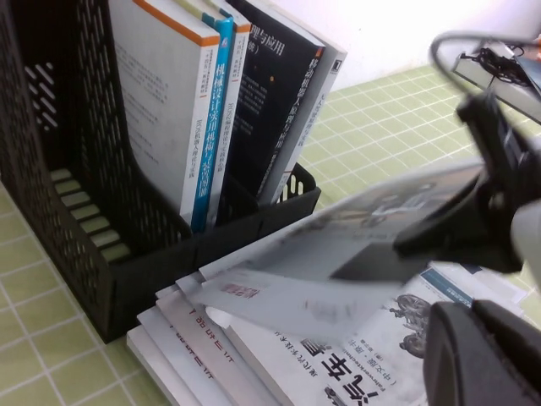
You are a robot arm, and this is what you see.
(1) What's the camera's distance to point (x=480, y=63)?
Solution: 114.2 centimeters
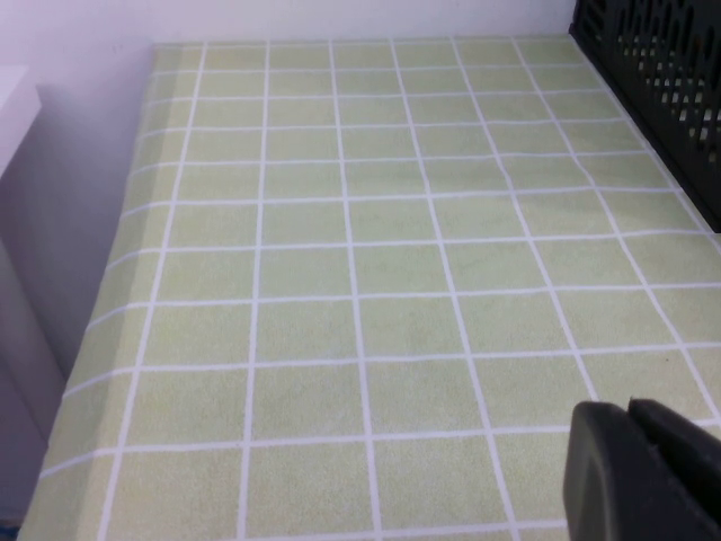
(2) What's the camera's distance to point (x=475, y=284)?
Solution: 32.8 centimeters
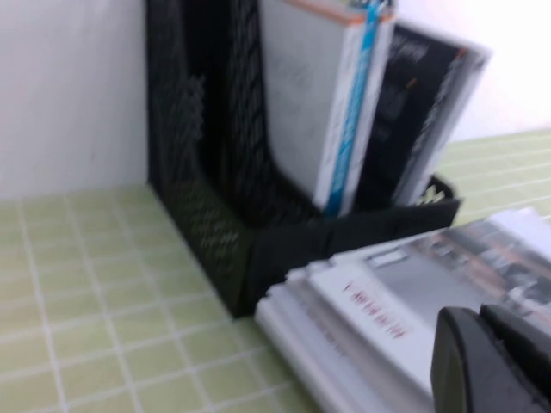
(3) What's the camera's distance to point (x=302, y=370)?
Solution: 38.1 centimeters
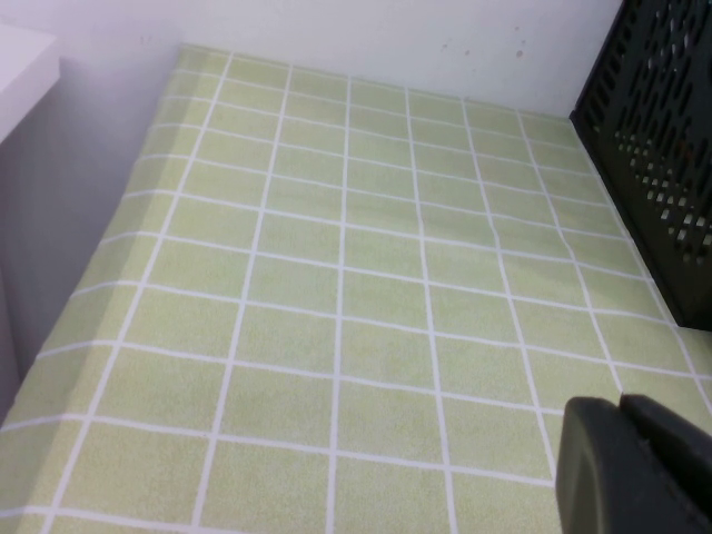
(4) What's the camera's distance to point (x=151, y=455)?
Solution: 25.0 centimeters
